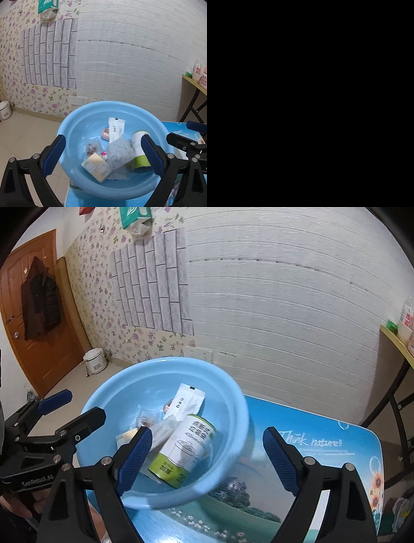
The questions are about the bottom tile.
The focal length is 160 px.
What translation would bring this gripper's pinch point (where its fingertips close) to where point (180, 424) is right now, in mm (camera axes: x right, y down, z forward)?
(-36, 15, 71)

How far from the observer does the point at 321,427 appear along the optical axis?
262 millimetres

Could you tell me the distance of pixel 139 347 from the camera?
3.749 feet

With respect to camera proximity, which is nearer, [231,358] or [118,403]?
[118,403]

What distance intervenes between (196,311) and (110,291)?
77.4cm

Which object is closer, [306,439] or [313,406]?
[306,439]

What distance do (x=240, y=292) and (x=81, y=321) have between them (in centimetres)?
192.2

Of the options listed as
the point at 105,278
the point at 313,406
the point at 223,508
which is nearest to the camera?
the point at 223,508

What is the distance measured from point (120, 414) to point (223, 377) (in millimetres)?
206

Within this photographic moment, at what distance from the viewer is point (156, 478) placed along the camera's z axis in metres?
0.205

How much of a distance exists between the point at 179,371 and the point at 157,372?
43mm

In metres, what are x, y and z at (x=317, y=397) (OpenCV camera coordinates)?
(0.585, 0.070, 0.695)

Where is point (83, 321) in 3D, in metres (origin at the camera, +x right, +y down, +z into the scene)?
(-1.503, -0.759, 1.367)

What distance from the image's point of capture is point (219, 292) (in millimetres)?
613

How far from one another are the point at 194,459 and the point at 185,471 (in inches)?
0.71

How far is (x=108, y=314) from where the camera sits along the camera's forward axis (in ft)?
3.478

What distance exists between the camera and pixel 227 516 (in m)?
0.164

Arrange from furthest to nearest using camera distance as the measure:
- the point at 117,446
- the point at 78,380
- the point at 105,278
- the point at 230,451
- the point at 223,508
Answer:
the point at 78,380
the point at 105,278
the point at 117,446
the point at 223,508
the point at 230,451

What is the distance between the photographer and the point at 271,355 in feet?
2.289

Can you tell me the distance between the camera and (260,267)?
461 mm

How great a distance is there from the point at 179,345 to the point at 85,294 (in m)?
1.221

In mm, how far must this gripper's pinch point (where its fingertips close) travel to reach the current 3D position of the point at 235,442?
50

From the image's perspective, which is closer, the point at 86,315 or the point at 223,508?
the point at 223,508

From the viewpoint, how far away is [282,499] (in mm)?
173

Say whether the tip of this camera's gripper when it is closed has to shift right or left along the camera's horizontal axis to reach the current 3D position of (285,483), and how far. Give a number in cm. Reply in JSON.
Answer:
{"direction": "right", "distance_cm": 4.3}

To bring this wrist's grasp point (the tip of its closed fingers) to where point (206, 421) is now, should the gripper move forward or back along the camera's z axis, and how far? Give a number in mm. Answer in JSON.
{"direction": "forward", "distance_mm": 71}

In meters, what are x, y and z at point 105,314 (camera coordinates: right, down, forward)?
(-0.903, -0.622, 1.078)
